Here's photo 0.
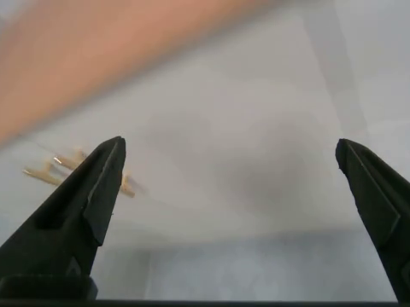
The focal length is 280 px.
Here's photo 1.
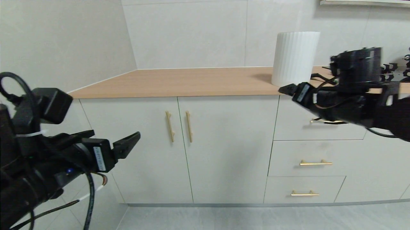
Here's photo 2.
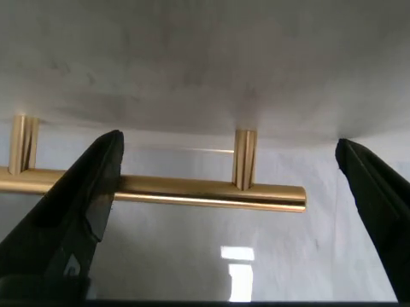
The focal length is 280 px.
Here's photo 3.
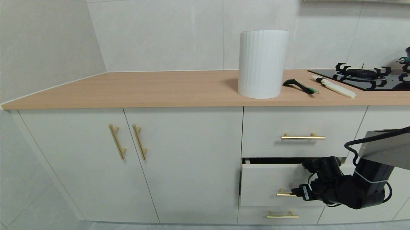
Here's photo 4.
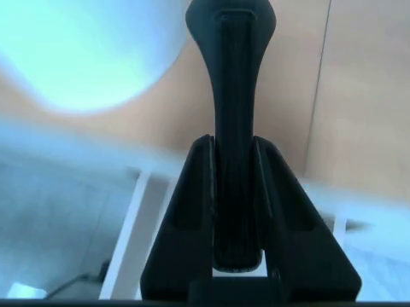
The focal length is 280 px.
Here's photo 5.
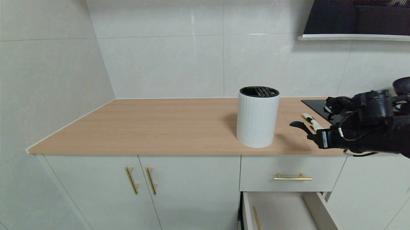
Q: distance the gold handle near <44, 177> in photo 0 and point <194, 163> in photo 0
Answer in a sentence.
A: The distance of the gold handle near <44, 177> in photo 0 from point <194, 163> in photo 0 is about 25.5 cm.
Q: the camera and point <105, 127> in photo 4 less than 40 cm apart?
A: Yes.
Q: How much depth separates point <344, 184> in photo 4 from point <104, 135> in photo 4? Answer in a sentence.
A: The additional distance from the camera to point <104, 135> in photo 4, beyond point <344, 184> in photo 4, is 3.6 cm.
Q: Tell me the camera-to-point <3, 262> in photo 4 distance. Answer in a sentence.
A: Point <3, 262> in photo 4 sits 102.5 cm from the camera.
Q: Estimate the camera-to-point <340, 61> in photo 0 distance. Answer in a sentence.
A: The camera sees point <340, 61> in photo 0 at a depth of 24.6 cm.
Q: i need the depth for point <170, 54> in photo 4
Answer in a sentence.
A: From the lens, point <170, 54> in photo 4 is about 23.3 cm away.
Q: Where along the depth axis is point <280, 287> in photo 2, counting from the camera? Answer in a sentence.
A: From where the picture was taken, point <280, 287> in photo 2 is about 53.6 cm away.
